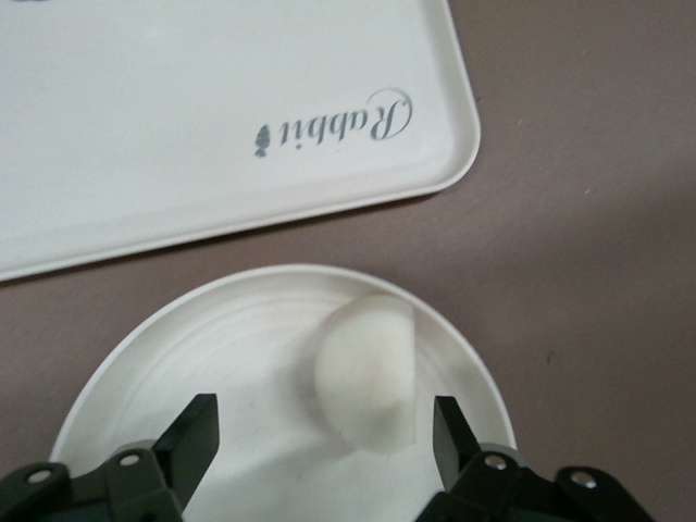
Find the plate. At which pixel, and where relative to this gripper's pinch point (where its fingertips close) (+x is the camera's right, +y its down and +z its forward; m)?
(219, 360), offset (-0.051, -0.019, 0.029)

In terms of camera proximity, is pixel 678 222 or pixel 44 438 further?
pixel 678 222

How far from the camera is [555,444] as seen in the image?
219mm

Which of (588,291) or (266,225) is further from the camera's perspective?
(588,291)

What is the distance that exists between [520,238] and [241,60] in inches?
6.76

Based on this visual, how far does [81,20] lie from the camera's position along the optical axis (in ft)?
0.658

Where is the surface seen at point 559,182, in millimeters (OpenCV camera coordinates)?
(116, -46, 233)

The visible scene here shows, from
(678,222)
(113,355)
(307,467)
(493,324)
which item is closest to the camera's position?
(113,355)

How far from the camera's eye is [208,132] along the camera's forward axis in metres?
0.206

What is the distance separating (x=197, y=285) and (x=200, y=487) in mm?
92

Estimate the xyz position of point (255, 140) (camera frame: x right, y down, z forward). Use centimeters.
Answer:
(-4.8, -6.2, 20.9)

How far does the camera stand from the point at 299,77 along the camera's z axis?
0.215 m

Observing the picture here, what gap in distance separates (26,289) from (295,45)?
17.4cm

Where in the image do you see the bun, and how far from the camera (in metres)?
[370,371], 0.178 metres

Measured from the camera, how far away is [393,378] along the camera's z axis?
0.177m

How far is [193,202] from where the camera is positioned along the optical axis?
201 mm

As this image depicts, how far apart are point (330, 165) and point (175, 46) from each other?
96 mm

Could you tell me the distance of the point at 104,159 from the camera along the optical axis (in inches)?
7.74

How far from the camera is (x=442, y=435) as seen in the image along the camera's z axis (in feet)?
0.455
